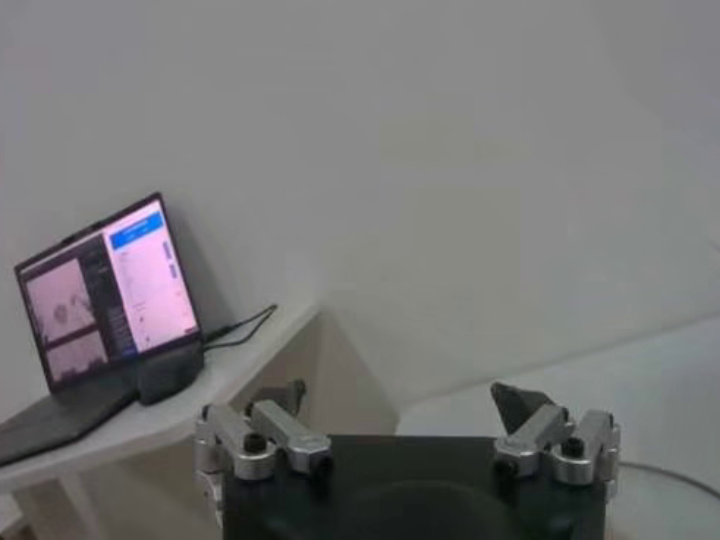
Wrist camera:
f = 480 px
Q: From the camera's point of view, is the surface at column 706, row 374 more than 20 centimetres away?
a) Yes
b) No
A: a
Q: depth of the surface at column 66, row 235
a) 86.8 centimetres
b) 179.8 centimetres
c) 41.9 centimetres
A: a
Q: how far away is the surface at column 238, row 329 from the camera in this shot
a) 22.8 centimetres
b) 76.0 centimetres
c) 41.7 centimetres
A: b
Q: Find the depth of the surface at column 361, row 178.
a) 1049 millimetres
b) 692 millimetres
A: b
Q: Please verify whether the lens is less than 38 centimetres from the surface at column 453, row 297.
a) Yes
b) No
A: b
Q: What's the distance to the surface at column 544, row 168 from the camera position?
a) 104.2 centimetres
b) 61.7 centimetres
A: b
